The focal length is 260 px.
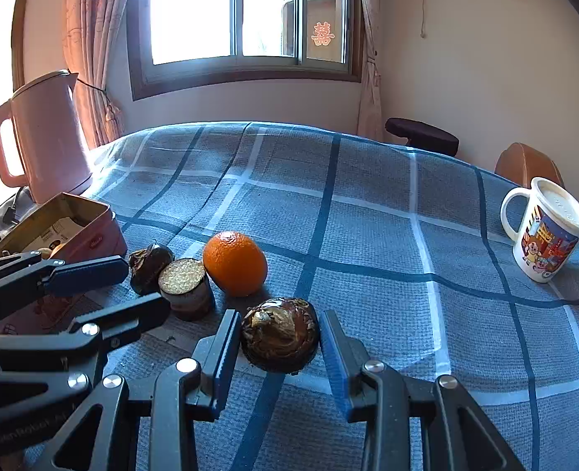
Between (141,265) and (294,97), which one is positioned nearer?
(141,265)

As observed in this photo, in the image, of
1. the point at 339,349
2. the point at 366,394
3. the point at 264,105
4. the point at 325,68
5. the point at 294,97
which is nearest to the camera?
the point at 366,394

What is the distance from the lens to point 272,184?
302mm

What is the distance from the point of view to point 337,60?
1.787 metres

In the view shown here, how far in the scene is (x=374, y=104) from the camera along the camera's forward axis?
196.4cm

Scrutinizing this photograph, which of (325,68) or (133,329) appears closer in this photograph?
(133,329)

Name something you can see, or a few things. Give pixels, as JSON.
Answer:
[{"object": "white picture mug", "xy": [545, 230]}, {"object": "pink kettle", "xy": [45, 139]}]

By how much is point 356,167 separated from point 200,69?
1.210 meters

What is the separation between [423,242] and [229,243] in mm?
190

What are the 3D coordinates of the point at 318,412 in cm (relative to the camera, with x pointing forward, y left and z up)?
(11.4, -1.7, -9.5)

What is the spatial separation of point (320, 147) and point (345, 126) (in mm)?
1987

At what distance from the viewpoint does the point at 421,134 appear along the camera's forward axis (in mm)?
1557

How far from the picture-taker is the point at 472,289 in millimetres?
186

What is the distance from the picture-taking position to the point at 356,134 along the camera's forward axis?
220.8cm

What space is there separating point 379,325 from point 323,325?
0.075 m

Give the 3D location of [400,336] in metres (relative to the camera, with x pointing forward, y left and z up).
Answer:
(0.154, -0.077, -0.068)

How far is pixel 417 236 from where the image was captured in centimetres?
24.5

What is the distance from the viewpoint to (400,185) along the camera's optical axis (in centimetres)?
28.9
